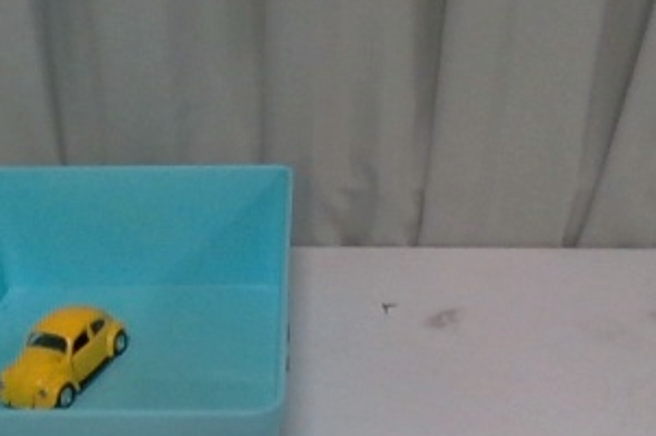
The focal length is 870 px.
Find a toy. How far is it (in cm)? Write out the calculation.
Location: (75, 341)
Opposite edges: (31, 333), (83, 385)
Apparent span = √((83 - 31)² + (385 - 333)²) = 74 px
Physical span ≈ 4.6 cm
Depth = focal length × physical span / apparent span = 870 × 4.6 / 74 = 54.1 cm
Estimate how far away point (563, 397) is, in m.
0.573
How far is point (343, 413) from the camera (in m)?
0.560
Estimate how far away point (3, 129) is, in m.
0.647
